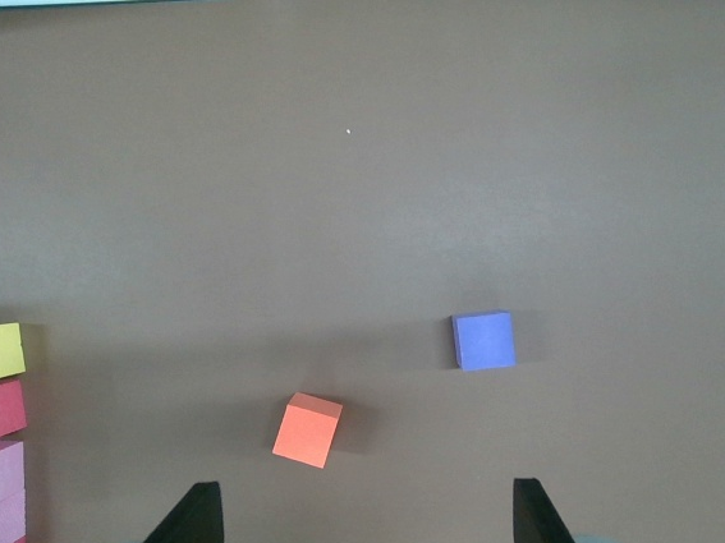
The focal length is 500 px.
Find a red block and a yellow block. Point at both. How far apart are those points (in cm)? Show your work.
Red block: pixel (7, 409), depth ≈ 58.6 cm
Yellow block: pixel (7, 360), depth ≈ 58.7 cm
Gap in the image plane ≈ 5.8 cm
Depth gap = 58.7 − 58.6 = 0.1 cm
Straight-line distance = √(gap in the image plane² + depth gap²) = √(5.8² + 0.1²) = 5.8 cm
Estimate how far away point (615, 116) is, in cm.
58.5
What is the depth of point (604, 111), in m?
0.585
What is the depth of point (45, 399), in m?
0.610
